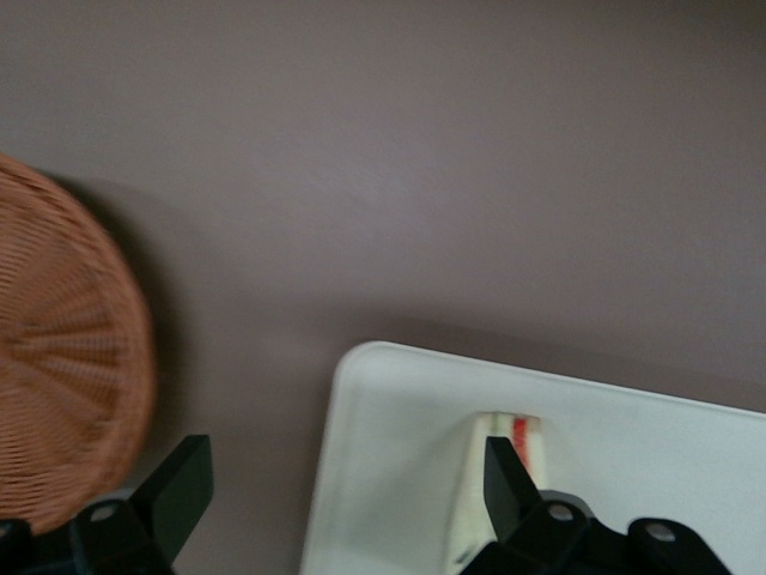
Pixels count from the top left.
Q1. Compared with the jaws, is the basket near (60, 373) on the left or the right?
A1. left

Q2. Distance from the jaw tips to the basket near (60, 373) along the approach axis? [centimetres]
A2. 19.4 centimetres

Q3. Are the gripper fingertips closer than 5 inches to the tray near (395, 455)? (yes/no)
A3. no

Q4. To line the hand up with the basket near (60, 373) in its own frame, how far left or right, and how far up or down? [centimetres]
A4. left: 24.1 centimetres, down: 4.2 centimetres

